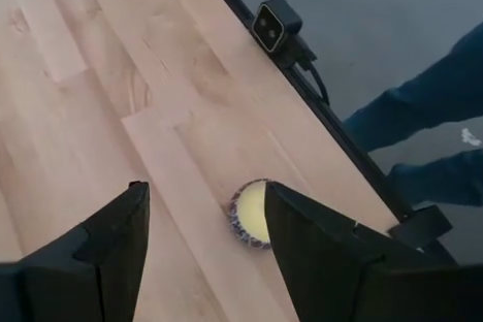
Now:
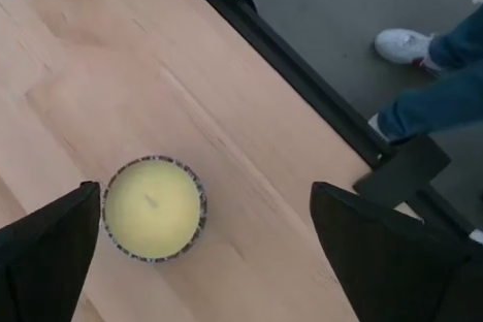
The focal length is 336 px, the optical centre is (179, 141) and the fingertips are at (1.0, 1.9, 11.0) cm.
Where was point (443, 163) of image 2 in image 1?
[446, 228]
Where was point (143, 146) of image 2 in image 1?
[251, 176]
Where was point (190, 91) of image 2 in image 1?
[285, 149]
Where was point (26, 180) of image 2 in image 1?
[169, 182]
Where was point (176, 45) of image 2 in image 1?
[278, 118]
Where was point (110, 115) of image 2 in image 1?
[230, 152]
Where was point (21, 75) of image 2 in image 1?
[173, 114]
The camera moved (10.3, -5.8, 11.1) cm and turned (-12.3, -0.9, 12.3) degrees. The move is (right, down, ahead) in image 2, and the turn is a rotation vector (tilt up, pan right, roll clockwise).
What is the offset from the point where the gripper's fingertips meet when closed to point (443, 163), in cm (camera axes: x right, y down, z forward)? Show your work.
Same point in image 1: (446, 228)
Lens distortion: small
Without the rotation = (446, 228) rotated by (12.3, 0.9, -12.3) degrees = (456, 96)
Disparity in y = 96 − 163 = -67 px
Pixels from centre = 96 − 141 = -45 px
Depth = (focal length × move down − pixels from centre × move ahead) ÷ disparity = (336 × (-5.8) − (-45) × 11.1) ÷ (-67) = (-1948.8 − (-499.5)) ÷ (-67) = -1449.3 ÷ (-67) = 21.6 cm
Right of the camera ≈ 17.2 cm
Down from the camera ≈ 1.4 cm
Offset = (right, down, depth) − fingertips = (17.2, 1.4, 21.6) − (1.0, 1.9, 11.0) = (16.2, -0.5, 10.6) cm
If I closed now, would that point be between the fingertips? no
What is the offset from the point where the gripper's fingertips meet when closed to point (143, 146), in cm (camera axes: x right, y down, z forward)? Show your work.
Same point in image 1: (251, 176)
Lens distortion: small
Without the rotation = (251, 176) rotated by (12.3, 0.9, -12.3) degrees = (255, 87)
Disparity in x = 255 − 143 = 112 px
Pixels from centre = 255 − 179 = 76 px
Depth = (focal length × move right − pixels from centre × move ahead) ÷ disparity = (336 × 10.3 − 76 × 11.1) ÷ 112 = (3460.8 − 843.6) ÷ 112 = 2617.2 ÷ 112 = 23.4 cm
Right of the camera = (x − centre x) × depth ÷ focal length = (143 − 179) × 23.4 ÷ 336 = -2.5 cm
Down from the camera = (y − centre y) × depth ÷ focal length = (146 − 141) × 23.4 ÷ 336 = 0.3 cm
Offset = (right, down, depth) − fingertips = (-2.5, 0.3, 23.4) − (1.0, 1.9, 11.0) = (-3.5, -1.6, 12.4) cm
If I closed now, would that point be between the fingertips? no
